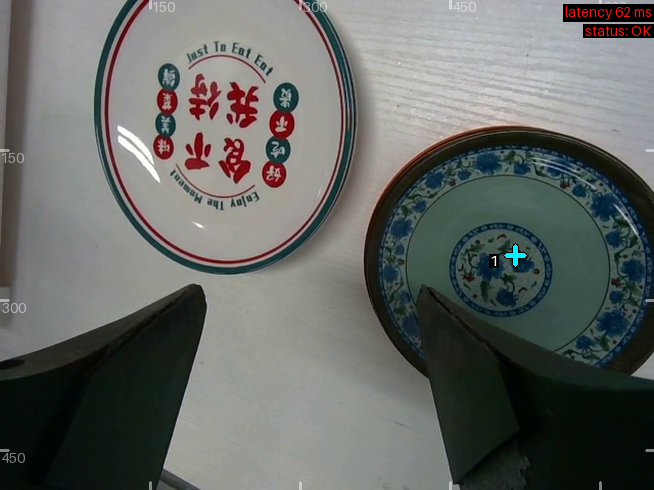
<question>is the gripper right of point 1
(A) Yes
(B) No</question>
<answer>B</answer>
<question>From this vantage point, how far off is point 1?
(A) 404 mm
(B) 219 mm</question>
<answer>B</answer>
